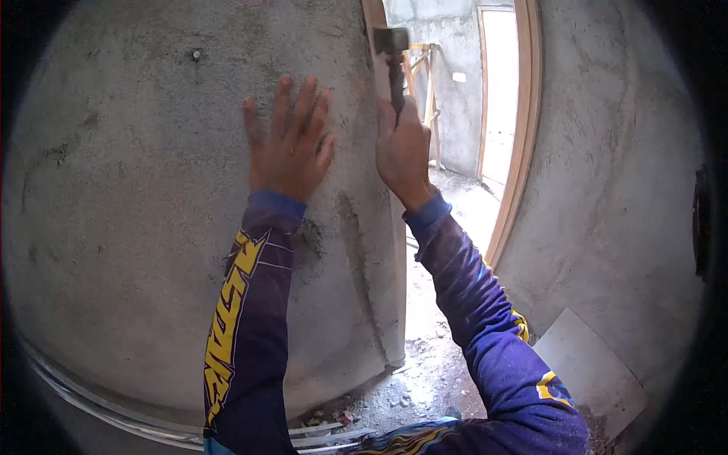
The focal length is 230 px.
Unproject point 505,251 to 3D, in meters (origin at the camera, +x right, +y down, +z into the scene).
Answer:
(0.912, 0.175, 1.202)

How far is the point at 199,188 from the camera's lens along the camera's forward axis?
0.862 ft

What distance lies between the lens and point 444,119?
2.355 metres

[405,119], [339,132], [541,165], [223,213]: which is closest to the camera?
[405,119]

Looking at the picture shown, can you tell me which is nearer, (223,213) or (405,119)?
(405,119)

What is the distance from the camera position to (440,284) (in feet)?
0.985

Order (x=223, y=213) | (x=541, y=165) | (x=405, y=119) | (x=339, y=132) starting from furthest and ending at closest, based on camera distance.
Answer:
(x=541, y=165) → (x=339, y=132) → (x=223, y=213) → (x=405, y=119)

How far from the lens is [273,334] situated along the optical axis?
0.905 feet

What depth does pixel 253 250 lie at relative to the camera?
0.277 meters

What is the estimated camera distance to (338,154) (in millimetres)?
357

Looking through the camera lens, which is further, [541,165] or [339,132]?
[541,165]

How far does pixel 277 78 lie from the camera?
24.8 centimetres

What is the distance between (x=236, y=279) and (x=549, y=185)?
4.016 feet

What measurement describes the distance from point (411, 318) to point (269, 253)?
137.0 centimetres

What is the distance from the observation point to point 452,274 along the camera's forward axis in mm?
283

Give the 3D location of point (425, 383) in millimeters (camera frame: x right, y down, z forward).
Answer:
(441, 1021, 1169)

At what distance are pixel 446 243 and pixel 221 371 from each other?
32.3 cm

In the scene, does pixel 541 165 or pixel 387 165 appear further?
pixel 541 165

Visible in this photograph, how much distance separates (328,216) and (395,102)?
0.228 meters

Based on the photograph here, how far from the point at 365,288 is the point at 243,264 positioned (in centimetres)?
39.2

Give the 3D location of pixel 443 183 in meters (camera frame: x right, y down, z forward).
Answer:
(1.039, -0.469, 2.612)

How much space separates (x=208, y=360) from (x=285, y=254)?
0.181 m

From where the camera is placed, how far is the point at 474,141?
7.190 feet
